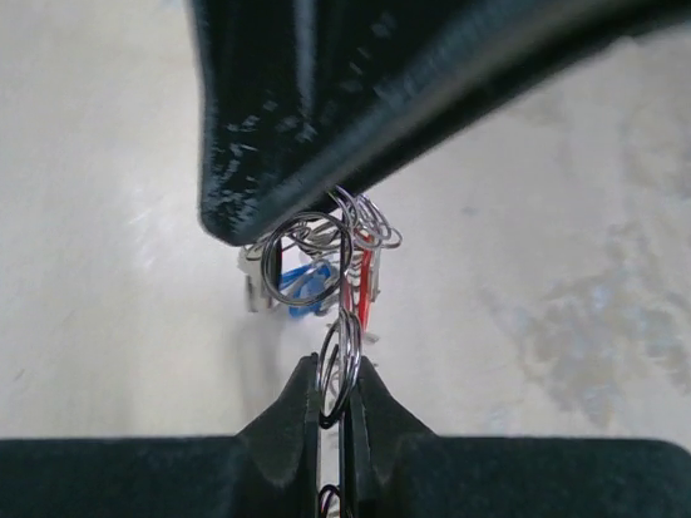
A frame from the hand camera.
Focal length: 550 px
Prompt: How far does the camera sit from the spot at pixel x=667, y=276? (in cm) Reply in plain English.
Response: The spot at pixel x=667, y=276 sits about 40.8 cm away.

Prompt: Give me the depth of the spot at pixel x=255, y=98. (in cm) Reply in plain English.
Response: It's roughly 9.3 cm from the lens.

Prompt: How far away from the viewer does the spot at pixel x=541, y=206 sit? (in cm) Reply in plain English.
Response: 38.9 cm, roughly.

Prompt: Distance from camera to the spot at pixel x=79, y=218: does it exceed 20 cm? Reply YES or NO.
Response: YES.

Prompt: What is the depth value of the spot at pixel x=183, y=181? (in cm) Reply in plain English.
Response: Approximately 29.9 cm.

